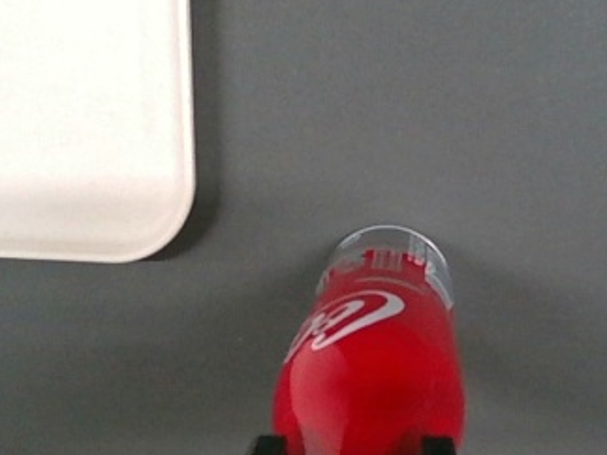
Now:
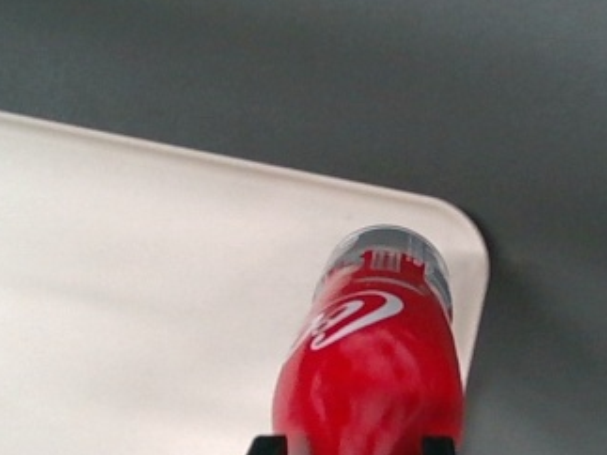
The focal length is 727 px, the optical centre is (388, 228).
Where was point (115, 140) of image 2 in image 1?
out of view
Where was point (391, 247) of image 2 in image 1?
moved
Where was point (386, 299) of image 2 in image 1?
moved
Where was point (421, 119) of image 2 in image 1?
out of view
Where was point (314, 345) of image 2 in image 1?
moved
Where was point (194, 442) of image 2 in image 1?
out of view
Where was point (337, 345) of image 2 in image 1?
moved
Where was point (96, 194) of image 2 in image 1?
out of view
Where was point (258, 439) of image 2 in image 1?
on the gripper
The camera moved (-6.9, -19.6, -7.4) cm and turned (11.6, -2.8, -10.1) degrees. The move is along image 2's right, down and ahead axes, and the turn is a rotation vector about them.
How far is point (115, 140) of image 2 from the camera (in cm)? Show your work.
In image 1: out of view, so can't triangulate
Estimated depth ≈ 37.7 cm
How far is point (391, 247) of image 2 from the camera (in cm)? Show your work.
In image 1: it moved, so can't triangulate
Estimated depth ≈ 24.4 cm
